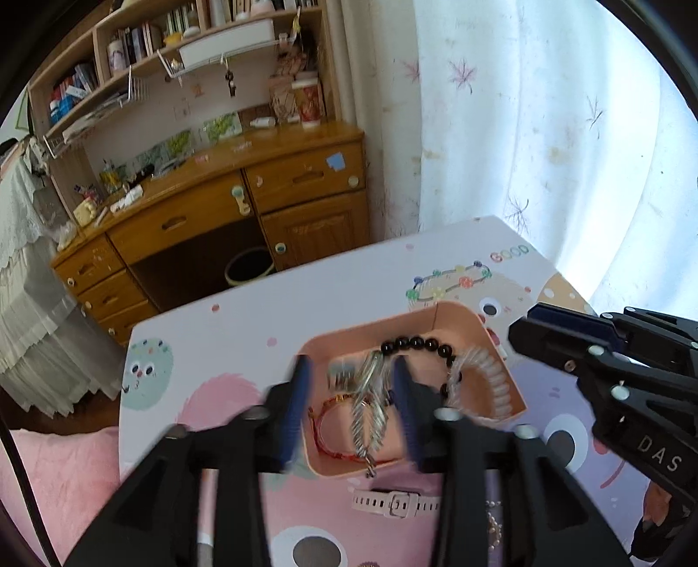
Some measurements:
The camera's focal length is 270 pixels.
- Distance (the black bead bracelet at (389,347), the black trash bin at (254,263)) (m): 0.983
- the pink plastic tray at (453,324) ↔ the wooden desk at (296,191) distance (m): 0.614
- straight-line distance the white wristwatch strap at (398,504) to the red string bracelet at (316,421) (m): 0.110
